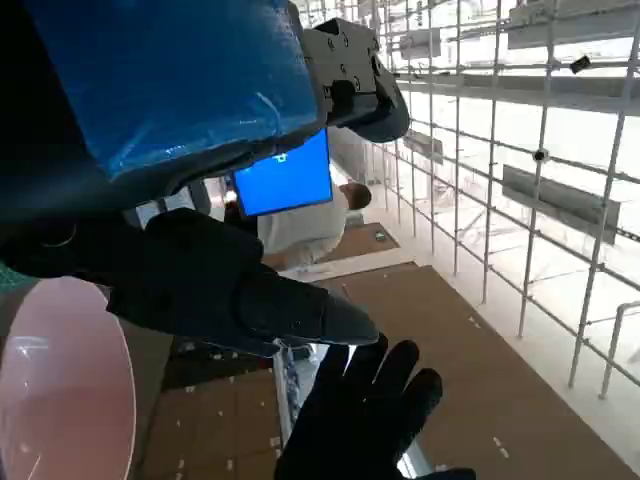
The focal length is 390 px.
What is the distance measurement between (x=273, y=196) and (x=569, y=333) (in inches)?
102.66

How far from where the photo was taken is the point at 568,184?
2.606 meters

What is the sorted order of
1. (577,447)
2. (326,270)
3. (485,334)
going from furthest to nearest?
(326,270), (485,334), (577,447)

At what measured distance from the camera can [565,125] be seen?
252.8cm

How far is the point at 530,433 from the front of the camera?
7.158ft

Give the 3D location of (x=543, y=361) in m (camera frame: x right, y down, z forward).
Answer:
(1.552, 0.820, 2.685)

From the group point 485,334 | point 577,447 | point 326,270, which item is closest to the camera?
point 577,447

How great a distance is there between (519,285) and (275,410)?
7.437 feet

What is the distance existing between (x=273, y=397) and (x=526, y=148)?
2.556m

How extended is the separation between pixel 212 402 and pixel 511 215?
2.736 m

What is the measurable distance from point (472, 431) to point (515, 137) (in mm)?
2135

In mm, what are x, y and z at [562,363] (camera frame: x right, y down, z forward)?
(1661, 823, 2647)

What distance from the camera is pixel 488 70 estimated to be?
3.066 metres

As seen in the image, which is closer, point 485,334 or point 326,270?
point 485,334

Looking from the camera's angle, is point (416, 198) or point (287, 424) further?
point (416, 198)

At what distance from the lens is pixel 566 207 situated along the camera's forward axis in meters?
2.655

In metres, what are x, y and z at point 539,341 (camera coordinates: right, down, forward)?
(1.627, 0.728, 2.868)

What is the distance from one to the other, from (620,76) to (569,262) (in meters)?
1.264

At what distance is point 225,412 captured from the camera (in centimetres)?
249.6

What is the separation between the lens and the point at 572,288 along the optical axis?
2.789 m

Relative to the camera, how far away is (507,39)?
2.782 m

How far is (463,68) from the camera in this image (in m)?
3.349

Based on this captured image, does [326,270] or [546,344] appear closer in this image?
[546,344]
